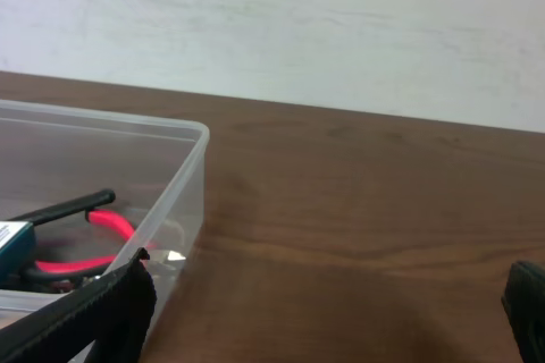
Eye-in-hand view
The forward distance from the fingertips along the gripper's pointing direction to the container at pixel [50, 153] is 23 centimeters.
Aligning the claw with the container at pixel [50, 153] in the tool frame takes 25 centimeters to the left and 6 centimeters down.
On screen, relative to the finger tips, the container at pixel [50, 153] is higher.
